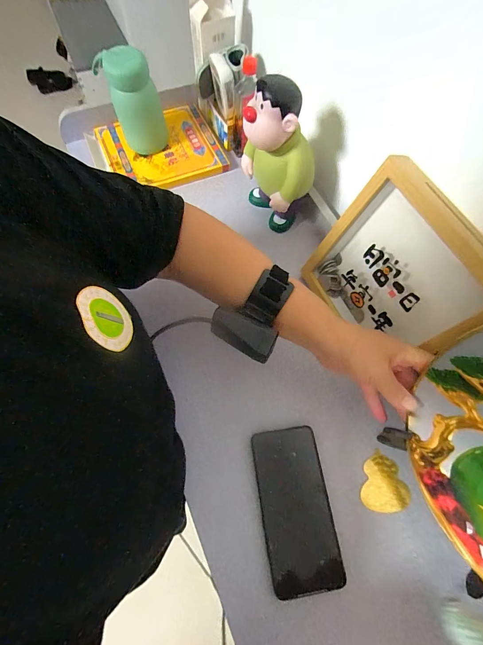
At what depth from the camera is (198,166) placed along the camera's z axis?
0.559 m

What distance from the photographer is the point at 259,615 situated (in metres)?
0.315

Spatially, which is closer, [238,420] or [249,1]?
[238,420]

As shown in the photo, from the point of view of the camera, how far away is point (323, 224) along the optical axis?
0.482 meters

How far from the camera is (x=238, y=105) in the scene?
1.715 ft

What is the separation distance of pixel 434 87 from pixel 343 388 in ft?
2.396

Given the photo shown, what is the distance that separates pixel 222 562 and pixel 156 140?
0.677 metres

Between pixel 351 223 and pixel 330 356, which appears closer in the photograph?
pixel 330 356

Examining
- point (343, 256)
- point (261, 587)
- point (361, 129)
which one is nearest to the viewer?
point (261, 587)

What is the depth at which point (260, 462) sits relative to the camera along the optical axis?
36.9cm

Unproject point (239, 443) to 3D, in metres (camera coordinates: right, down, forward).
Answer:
(-0.002, 0.150, 0.382)

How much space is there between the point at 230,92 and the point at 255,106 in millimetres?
219

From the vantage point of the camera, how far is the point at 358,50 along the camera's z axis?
566 mm

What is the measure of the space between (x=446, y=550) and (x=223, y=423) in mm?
289

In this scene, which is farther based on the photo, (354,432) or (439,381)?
(354,432)

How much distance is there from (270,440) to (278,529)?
93 mm

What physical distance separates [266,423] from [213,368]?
0.327ft

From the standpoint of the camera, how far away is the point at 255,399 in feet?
1.332

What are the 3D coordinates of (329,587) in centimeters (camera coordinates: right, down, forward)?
(9.1, 27.3, 31.8)

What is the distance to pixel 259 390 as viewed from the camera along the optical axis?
41.1 cm

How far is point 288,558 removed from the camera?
1.083 feet

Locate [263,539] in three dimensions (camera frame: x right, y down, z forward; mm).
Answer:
(25, 241, 343)

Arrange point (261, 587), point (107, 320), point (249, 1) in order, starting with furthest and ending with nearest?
point (249, 1)
point (261, 587)
point (107, 320)
